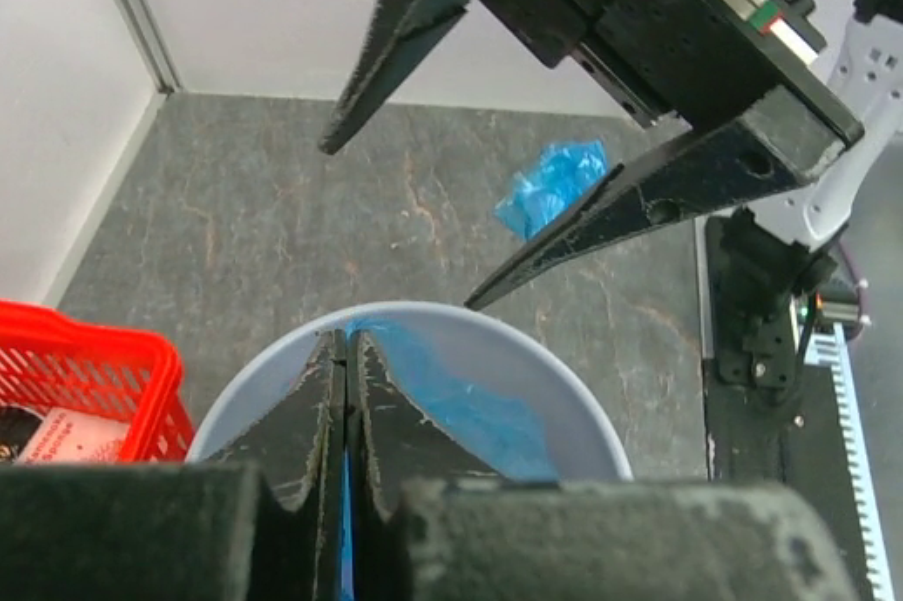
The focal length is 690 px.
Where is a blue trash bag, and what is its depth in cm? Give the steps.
Pixel: (572, 168)
Edges: (506, 226), (596, 141)
Span in the image = sqrt((596 - 506)**2 + (226 - 141)**2) = 124 px
Actual span ~ 15.0 cm
Depth = focal length * actual span / span in the image = 690 * 15.0 / 124 = 83.5 cm
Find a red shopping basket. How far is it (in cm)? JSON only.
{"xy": [6, 354], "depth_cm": 53.0}
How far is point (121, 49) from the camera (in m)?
0.929
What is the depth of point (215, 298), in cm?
77.8
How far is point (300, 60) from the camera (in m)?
0.947
